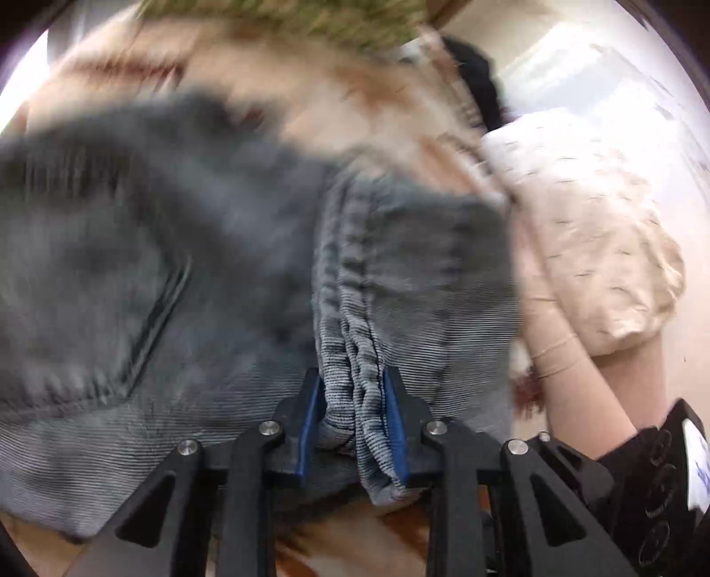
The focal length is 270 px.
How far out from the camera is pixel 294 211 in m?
0.136

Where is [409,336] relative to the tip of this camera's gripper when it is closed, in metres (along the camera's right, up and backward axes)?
(0.030, 0.019, -0.003)

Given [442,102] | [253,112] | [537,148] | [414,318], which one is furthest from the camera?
[442,102]

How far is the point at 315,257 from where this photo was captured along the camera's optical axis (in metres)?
0.136

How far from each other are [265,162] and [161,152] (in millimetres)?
63

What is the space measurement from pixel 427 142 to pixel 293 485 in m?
0.361

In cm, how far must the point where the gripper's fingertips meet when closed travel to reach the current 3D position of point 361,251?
6.2

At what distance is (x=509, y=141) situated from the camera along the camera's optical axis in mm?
308

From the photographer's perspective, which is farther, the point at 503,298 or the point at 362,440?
the point at 503,298

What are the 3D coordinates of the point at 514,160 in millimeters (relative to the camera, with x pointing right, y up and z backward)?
(237, 209, -300)

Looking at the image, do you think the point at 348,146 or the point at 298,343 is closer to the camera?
the point at 298,343

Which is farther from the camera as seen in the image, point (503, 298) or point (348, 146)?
point (348, 146)

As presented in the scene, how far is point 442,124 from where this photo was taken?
34.1 cm

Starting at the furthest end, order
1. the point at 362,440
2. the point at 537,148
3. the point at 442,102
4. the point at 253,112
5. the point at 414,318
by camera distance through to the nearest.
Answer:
the point at 442,102, the point at 537,148, the point at 253,112, the point at 414,318, the point at 362,440

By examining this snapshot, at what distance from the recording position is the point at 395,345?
5.07 inches

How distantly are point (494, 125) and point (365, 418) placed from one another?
517mm

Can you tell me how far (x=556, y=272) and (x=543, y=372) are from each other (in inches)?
5.03

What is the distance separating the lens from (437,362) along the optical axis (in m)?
0.137

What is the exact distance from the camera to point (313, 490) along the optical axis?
10.3 cm

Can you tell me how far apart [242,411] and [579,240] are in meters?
0.383

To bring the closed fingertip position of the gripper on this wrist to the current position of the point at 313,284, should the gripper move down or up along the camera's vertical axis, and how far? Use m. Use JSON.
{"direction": "up", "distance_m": 0.045}

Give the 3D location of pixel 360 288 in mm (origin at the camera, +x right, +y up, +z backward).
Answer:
(5, 8, -130)

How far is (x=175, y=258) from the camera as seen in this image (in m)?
0.096

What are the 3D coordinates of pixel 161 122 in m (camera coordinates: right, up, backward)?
(-0.098, 0.095, -0.091)

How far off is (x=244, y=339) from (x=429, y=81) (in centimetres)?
50.8

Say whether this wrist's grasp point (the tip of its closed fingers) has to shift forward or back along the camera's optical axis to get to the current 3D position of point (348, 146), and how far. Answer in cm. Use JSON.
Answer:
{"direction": "forward", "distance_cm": 7.8}

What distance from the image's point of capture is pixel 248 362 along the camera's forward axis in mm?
107
